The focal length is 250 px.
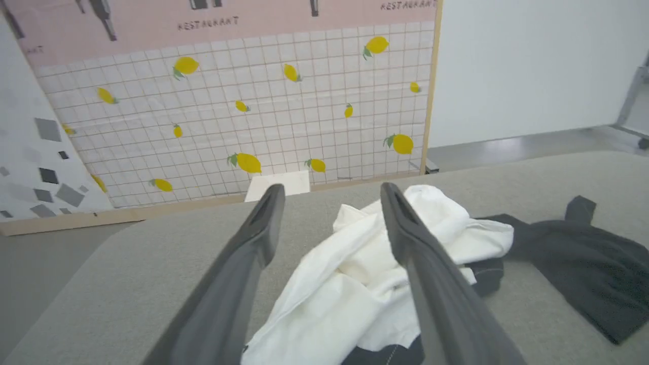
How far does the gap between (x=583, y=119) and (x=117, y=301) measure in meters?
1.868

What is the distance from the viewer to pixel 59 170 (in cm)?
87.3

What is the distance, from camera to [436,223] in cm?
28.3

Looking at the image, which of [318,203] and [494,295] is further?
[318,203]

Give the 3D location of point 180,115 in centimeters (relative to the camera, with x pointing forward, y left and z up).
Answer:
(83.1, 47.5, 19.4)

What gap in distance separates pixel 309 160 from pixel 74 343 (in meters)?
0.774

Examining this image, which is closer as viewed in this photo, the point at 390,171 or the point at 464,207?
the point at 464,207

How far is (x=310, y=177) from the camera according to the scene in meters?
0.997

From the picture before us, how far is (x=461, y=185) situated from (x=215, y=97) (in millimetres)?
753

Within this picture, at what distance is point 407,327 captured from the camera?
22.8cm

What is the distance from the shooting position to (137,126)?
2.736 ft

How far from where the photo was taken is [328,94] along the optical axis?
2.768 ft

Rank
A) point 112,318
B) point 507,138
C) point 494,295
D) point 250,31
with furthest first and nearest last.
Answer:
1. point 507,138
2. point 250,31
3. point 112,318
4. point 494,295

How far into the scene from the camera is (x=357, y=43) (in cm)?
77.4

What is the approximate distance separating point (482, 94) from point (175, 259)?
1264 millimetres

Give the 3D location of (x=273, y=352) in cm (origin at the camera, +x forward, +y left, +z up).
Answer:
(21.2, 4.3, -15.5)

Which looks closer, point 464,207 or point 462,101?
point 464,207

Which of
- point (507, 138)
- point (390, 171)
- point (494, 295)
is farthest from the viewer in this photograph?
point (507, 138)

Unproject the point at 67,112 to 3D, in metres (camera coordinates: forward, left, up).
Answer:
(0.783, 0.835, 0.199)

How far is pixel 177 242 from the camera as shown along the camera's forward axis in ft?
1.266

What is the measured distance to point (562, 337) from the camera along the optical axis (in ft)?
0.680

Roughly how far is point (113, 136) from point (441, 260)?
1.084 meters

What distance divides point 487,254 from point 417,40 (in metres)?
0.737
